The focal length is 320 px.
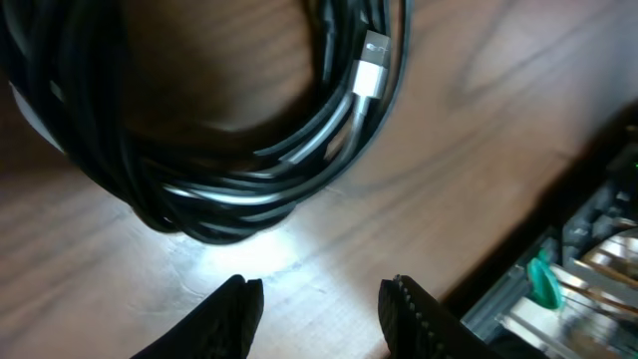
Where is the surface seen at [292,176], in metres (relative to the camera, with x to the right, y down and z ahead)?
(-0.012, -0.002, 0.138)

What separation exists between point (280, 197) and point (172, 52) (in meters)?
0.067

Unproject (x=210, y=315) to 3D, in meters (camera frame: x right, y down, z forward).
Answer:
(-0.024, 0.029, 0.069)

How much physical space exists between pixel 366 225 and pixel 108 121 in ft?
0.477

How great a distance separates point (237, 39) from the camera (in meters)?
0.127

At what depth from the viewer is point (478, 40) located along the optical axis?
0.193 metres

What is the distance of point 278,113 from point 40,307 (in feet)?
0.391

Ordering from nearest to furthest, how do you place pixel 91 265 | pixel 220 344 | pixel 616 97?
pixel 220 344 → pixel 91 265 → pixel 616 97

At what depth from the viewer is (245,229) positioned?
4.68 inches

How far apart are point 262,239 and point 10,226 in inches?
3.69

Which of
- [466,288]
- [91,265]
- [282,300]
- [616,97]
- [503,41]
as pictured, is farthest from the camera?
[616,97]

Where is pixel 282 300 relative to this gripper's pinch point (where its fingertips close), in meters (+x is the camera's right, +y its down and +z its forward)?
(-0.021, 0.034, 0.085)

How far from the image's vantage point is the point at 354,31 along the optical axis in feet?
0.432

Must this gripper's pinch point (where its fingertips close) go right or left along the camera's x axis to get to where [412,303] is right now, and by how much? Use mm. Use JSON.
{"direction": "right", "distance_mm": 22}

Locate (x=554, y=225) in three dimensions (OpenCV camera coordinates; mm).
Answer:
(208, 41, 287)

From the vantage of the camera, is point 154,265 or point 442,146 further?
point 442,146

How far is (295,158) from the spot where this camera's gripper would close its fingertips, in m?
0.063

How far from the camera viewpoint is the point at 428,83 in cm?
18.4

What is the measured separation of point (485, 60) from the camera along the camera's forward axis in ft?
0.662

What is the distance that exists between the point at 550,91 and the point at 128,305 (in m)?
0.310

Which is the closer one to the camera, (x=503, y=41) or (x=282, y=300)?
(x=282, y=300)

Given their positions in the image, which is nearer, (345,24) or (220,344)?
(220,344)

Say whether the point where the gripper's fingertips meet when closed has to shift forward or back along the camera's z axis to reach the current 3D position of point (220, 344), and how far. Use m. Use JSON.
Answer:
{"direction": "back", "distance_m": 0.020}

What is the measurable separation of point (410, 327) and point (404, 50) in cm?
13.3

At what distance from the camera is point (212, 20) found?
12.0 cm

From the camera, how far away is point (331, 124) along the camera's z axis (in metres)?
0.141

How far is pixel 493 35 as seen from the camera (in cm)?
19.8
